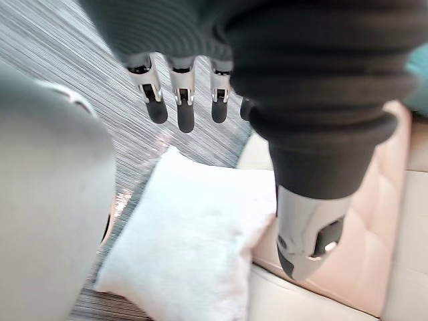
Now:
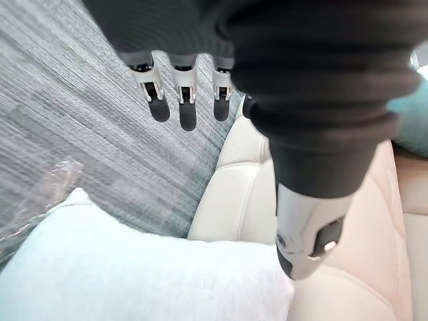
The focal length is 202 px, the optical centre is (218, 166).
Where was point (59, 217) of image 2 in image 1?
[169, 156]
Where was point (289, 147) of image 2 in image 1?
on the gripper
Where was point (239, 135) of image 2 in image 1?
hidden
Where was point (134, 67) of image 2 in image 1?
on the gripper
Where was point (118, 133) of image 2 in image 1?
hidden
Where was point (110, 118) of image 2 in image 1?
hidden
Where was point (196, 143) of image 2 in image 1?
[235, 113]
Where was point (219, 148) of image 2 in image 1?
hidden
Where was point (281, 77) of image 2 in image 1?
on the gripper
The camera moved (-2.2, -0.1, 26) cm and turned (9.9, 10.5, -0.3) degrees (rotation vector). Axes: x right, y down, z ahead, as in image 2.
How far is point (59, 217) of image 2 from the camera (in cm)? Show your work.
In image 1: (169, 156)
Lens distortion: small
Without the rotation = (169, 156) rotated by (-9.9, -10.5, 0.3) degrees = (127, 191)
Shift in x = 127 − 59 = 68 px
Pixels from centre = 127 − 218 = -91 px
Depth = (focal length × move right − pixels from centre × move ahead) / shift = (202 × (-2.2) − (-91) × 26) / 68 = (-444.4 − (-2366)) / 68 = 1921.6 / 68 = 28.3 cm
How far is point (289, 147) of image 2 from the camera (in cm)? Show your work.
In image 1: it moves with the camera, so can't triangulate
Estimated depth ≈ 6.0 cm
